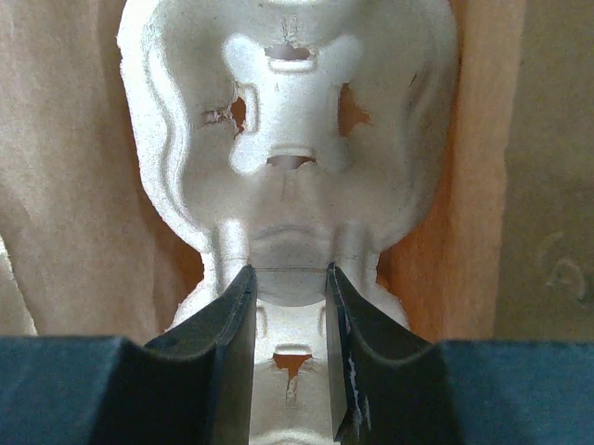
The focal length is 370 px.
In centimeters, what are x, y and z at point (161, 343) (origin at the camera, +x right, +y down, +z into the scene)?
(-2.7, 2.4, 7.3)

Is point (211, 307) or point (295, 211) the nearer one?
point (211, 307)

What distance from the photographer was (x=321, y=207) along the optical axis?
148mm

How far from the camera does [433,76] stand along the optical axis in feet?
0.382

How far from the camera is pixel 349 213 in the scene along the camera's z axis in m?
0.146

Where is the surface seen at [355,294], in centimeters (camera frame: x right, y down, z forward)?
(1.7, 2.0, 10.9)

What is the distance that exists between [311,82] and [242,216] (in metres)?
0.057

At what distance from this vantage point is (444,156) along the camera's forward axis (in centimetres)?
12.9

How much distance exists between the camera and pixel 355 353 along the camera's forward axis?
0.073 meters

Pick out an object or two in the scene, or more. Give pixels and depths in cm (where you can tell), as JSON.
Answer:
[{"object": "cardboard carrier", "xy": [288, 139], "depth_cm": 14.8}, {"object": "bag walls", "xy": [74, 185]}]

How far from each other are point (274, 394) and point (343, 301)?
0.236 feet

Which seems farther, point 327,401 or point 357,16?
point 327,401

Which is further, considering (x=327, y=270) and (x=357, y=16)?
(x=327, y=270)

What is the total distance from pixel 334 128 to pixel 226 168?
4.6 cm

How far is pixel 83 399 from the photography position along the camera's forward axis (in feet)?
0.102

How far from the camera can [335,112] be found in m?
0.142

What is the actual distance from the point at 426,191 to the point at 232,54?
0.086 metres

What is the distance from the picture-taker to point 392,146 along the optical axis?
0.434 feet
